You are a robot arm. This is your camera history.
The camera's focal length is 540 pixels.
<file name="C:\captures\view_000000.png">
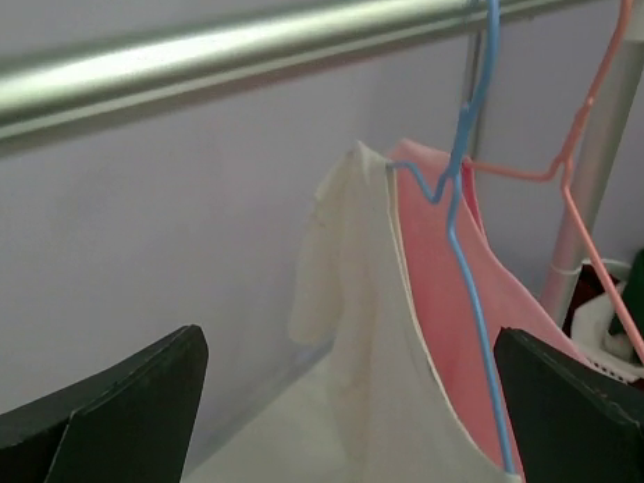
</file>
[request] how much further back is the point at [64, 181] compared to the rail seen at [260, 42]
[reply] About 30.4 centimetres.
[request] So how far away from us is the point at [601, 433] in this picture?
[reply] About 8.2 centimetres.
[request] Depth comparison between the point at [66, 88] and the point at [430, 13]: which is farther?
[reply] The point at [430, 13].
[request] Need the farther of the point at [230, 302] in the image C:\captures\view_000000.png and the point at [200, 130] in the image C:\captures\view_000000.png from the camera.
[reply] The point at [230, 302] in the image C:\captures\view_000000.png.
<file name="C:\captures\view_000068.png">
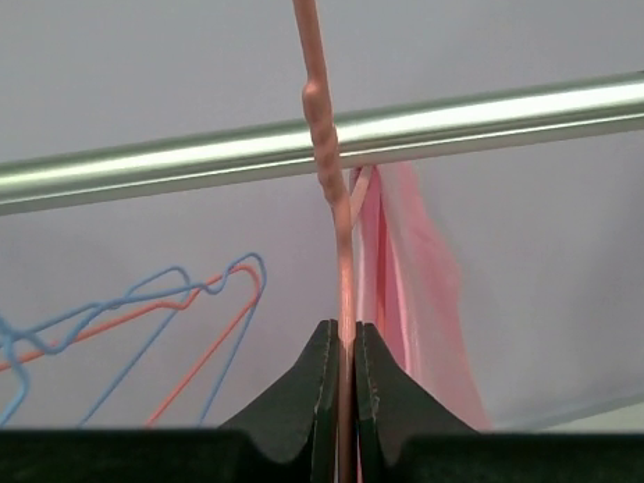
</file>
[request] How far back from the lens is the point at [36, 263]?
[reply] About 55.6 centimetres.
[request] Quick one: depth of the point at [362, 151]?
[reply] About 19.5 centimetres.
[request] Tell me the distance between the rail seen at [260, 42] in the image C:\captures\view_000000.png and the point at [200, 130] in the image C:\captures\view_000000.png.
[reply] About 40.4 centimetres.
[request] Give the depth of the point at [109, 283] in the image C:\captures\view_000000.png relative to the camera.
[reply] About 52.1 centimetres.
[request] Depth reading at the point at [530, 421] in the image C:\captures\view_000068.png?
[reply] About 77.6 centimetres.
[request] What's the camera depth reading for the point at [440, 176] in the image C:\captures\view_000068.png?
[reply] About 56.9 centimetres.
